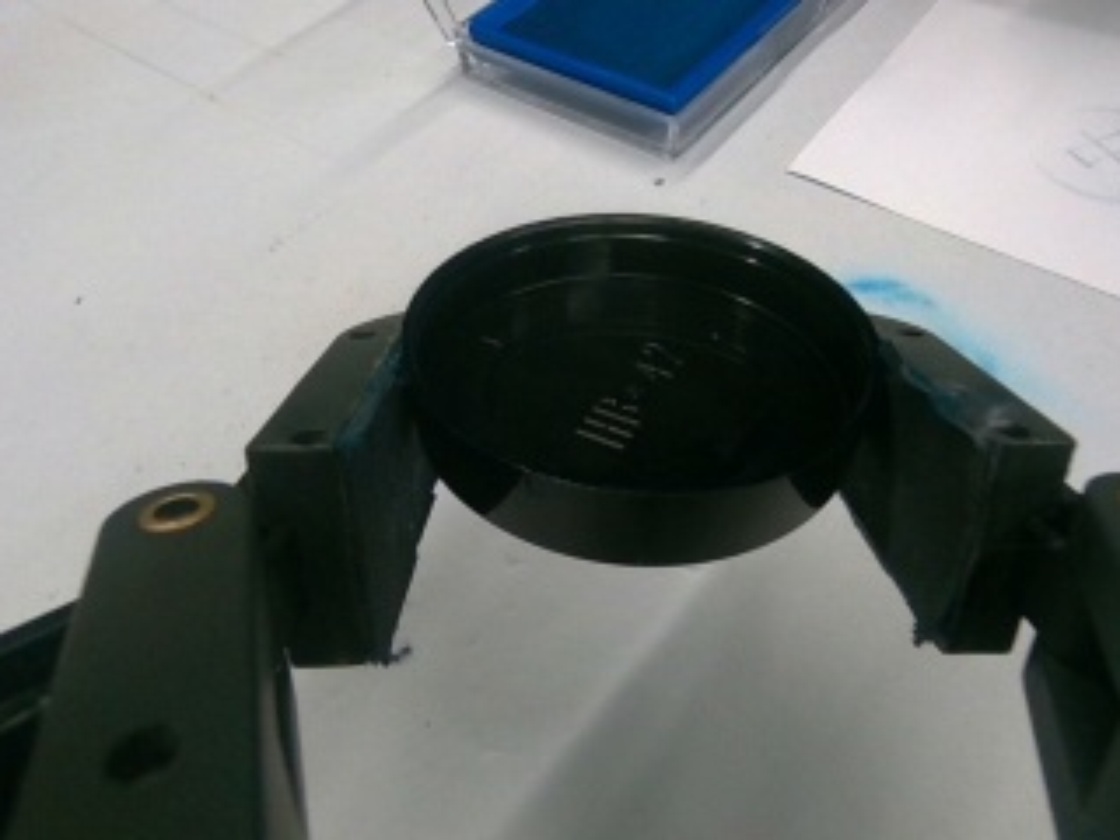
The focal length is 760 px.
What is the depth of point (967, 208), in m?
0.201
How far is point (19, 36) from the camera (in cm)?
30.1
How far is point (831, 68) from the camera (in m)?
0.241
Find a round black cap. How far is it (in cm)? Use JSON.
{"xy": [645, 383], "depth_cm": 9.7}
